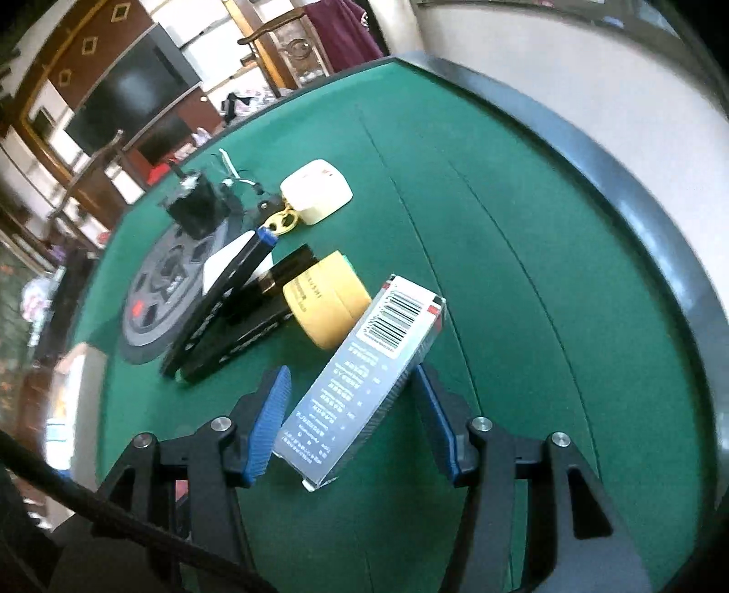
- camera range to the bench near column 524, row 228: 5.6 inches
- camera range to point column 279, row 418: 3.9 inches
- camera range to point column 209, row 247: 10.2 inches
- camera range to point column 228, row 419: 3.0 inches
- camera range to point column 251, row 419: 3.1 inches
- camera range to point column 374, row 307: 4.6 inches
